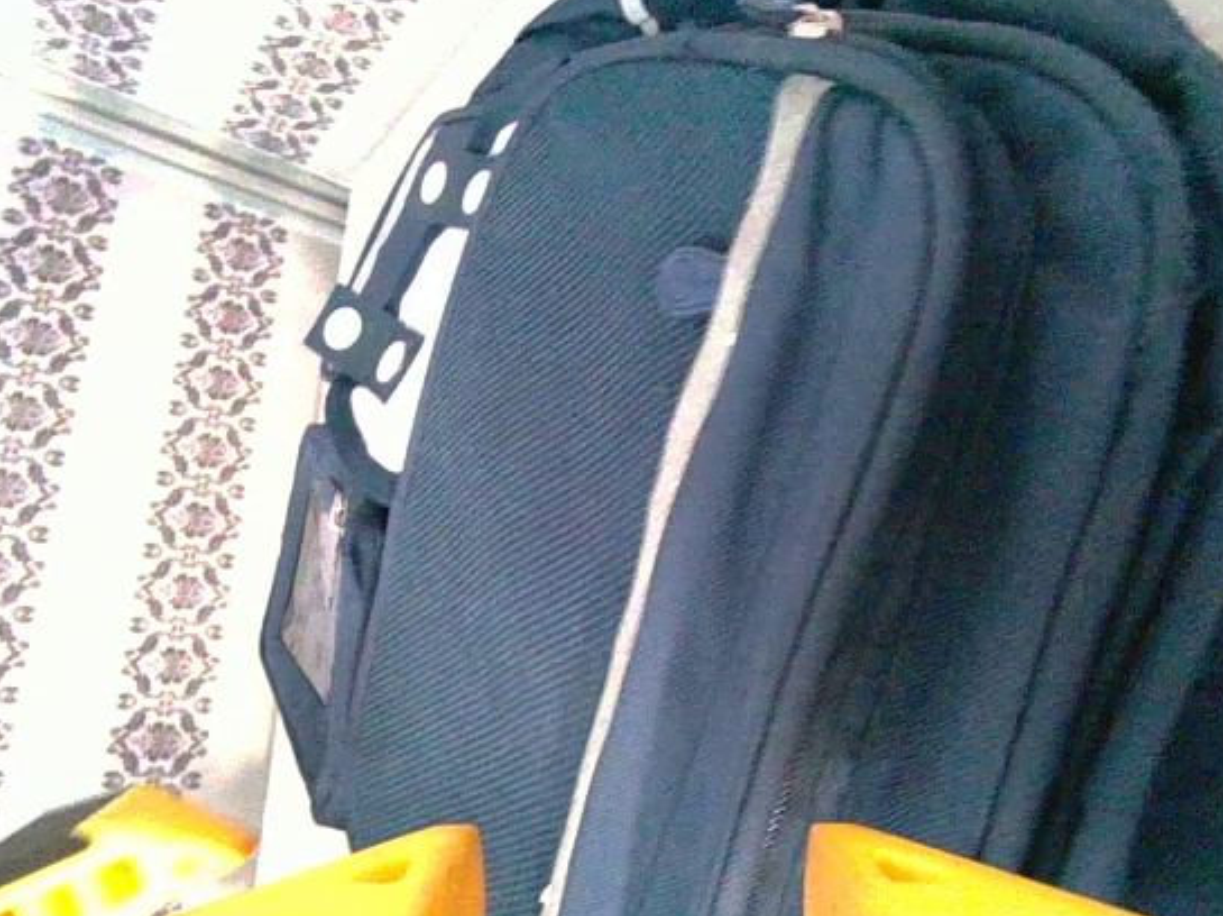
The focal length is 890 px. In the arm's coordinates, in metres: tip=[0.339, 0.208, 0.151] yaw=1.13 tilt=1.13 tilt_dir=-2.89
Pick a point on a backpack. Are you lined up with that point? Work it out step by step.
Backpack: pixel (826, 490)
Spot straight below the gripper: (882, 857)
Offset right in the image ≈ -0.002 m
Offset up in the image ≈ 0.052 m
Image right, in the arm's axes = (cos(yaw), sin(yaw)) = (cos(1.13), sin(1.13)) = (0.427, 0.904)
Image up, in the arm's axes = (-sin(yaw), cos(yaw)) = (-0.904, 0.427)
Move = offset right × image right + offset up × image up = -0.002 × (0.427, 0.904) + 0.052 × (-0.904, 0.427) = (-0.048, 0.020) m
New position = tip + move = (0.339, 0.208) + (-0.048, 0.020) = (0.291, 0.228) m
Length of the move = √((-0.048)² + 0.020²) = 0.052 m
Lined up (within 0.02 m)? 0.052 ≥ 0.02, so no
